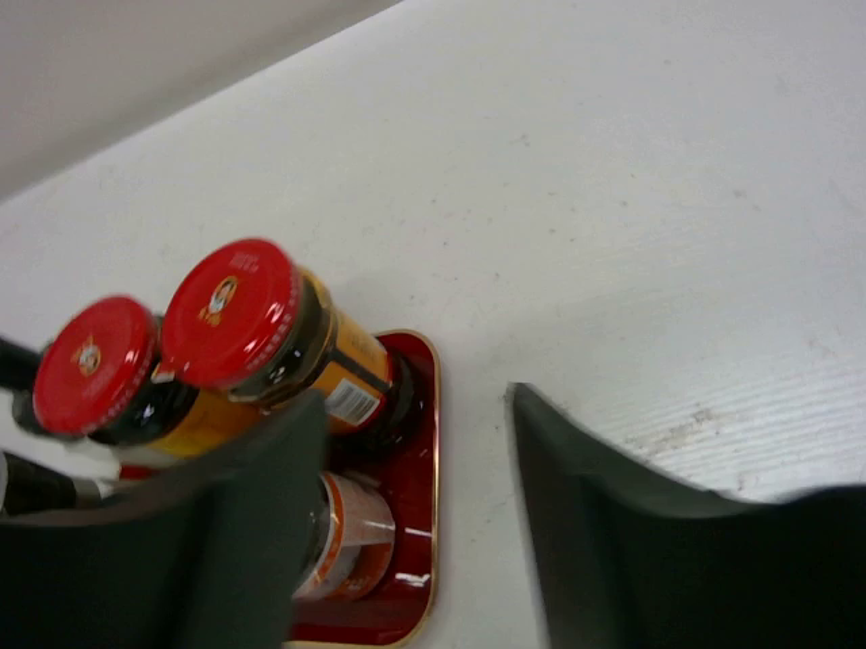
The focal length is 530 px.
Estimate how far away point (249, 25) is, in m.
0.55
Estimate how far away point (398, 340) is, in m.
0.32
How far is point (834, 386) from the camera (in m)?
0.24
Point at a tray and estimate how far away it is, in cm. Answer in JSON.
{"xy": [389, 615], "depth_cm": 25.8}
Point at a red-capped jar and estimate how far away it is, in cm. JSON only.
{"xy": [253, 327], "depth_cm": 19.8}
